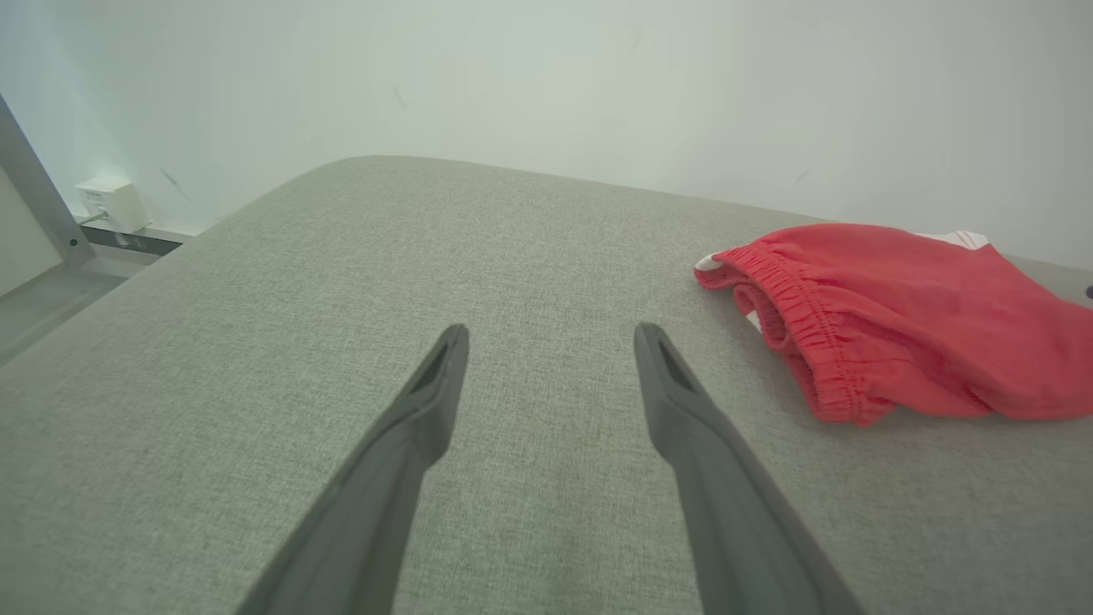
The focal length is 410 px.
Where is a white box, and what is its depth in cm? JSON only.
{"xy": [108, 195], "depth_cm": 68.0}
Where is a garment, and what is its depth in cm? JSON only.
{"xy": [878, 340], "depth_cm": 18.5}
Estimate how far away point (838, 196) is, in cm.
57.4
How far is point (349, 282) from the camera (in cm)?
25.7
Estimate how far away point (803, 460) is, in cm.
18.8
